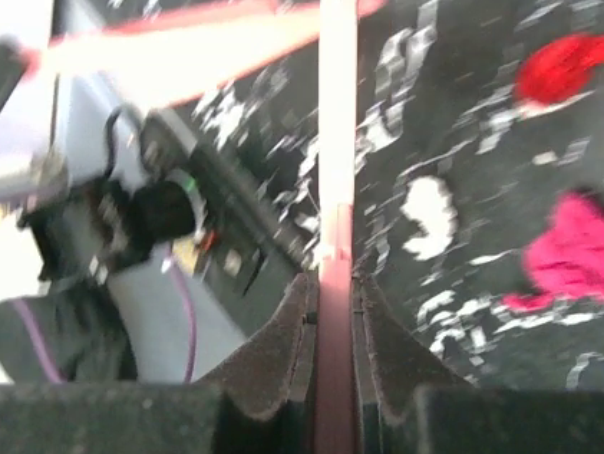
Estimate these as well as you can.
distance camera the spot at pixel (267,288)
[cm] 51.3 cm
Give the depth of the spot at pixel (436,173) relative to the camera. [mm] 336 mm
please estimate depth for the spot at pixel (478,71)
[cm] 29.4 cm
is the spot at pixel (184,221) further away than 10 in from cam yes
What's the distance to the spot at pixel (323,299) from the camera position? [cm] 11.7 cm
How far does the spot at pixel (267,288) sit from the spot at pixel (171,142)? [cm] 17.3 cm
